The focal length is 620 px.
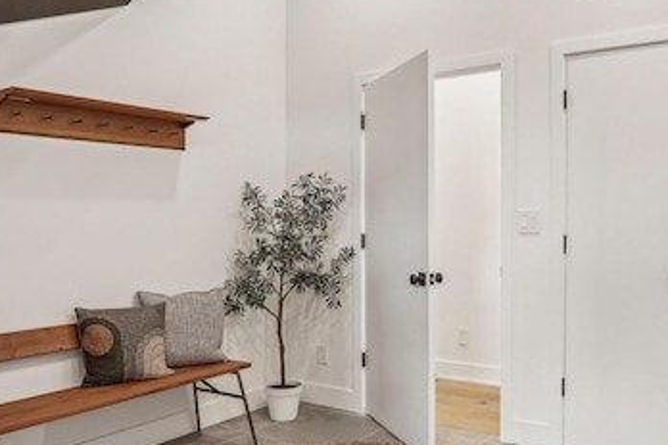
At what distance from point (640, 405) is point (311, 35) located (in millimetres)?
3068

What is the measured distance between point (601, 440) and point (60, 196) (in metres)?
2.98

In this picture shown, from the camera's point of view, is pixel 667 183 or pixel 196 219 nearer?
pixel 667 183

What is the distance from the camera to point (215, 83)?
399 centimetres

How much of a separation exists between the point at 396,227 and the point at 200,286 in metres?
1.25

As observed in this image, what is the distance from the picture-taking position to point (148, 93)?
363 cm

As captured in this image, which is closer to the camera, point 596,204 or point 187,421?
point 596,204

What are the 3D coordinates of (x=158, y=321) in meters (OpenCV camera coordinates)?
(-0.87, 0.50, 3.28)

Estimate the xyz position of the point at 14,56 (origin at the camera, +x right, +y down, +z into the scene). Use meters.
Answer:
(-1.43, -0.75, 3.04)

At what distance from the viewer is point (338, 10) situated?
13.7 ft

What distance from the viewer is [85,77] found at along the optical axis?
333cm

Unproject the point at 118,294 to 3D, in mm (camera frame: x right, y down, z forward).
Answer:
(-1121, 381, 3451)

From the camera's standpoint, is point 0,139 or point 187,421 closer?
point 0,139

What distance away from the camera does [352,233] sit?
4.05m

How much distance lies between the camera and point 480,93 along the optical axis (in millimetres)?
4810

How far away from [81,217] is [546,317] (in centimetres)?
245

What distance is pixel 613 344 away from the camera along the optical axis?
3024 mm

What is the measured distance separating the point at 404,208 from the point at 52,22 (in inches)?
76.5

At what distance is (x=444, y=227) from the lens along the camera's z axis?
4998 mm

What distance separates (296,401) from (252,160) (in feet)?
5.20

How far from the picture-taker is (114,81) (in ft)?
11.3
